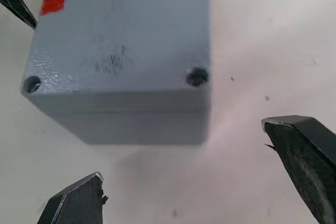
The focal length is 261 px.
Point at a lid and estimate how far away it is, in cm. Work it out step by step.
Location: (121, 41)
Opposite edges: (26, 64), (210, 64)
Apparent span = 210 − 26 = 184 px
True span ≈ 6.7 cm
Depth = focal length × true span ÷ apparent span = 261 × 6.7 ÷ 184 = 9.5 cm
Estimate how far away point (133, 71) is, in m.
0.089
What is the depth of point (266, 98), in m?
0.138
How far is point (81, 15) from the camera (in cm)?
10.0
